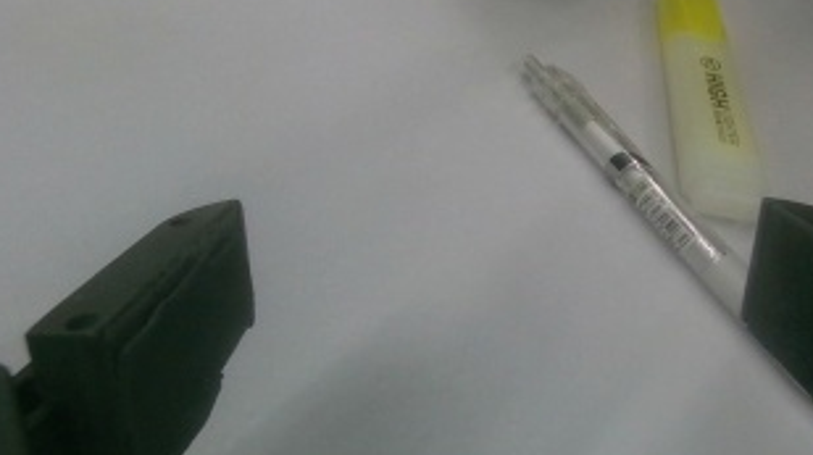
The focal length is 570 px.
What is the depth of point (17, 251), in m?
0.14
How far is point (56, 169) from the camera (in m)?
0.16
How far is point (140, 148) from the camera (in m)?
0.17
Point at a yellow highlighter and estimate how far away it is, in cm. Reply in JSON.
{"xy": [709, 98], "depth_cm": 19.2}
